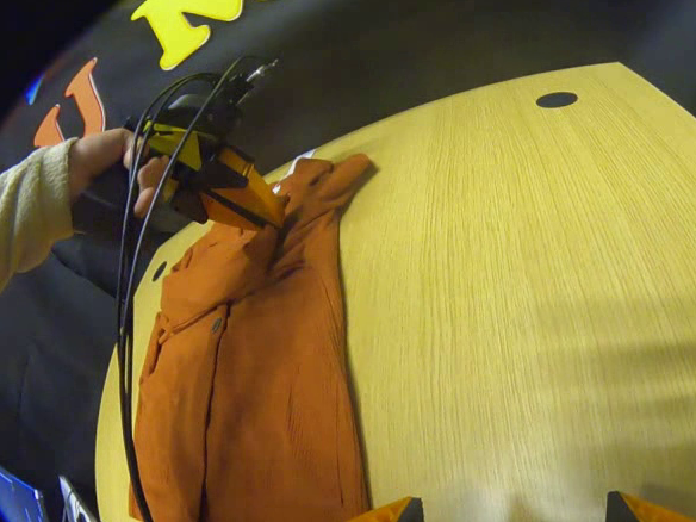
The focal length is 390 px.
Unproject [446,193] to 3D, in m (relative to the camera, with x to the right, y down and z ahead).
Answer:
(0.094, -0.078, 0.378)

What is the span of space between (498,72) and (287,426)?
1.995 ft

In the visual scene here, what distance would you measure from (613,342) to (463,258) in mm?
146

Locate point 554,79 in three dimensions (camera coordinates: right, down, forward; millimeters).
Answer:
(264, -332, 468)

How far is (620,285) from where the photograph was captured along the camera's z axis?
202mm

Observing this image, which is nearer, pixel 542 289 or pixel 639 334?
pixel 639 334

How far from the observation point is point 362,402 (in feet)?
0.869

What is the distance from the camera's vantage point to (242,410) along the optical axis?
329mm

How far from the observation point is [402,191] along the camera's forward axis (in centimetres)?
42.7

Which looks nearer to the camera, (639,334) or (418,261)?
(639,334)

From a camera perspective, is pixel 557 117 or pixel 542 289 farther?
pixel 557 117

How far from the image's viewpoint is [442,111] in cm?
54.5

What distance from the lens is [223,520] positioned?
0.268 m

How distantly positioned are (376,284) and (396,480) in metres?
0.188

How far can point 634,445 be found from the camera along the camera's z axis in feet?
0.440

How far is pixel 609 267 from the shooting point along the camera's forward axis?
0.215 metres

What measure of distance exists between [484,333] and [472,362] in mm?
25
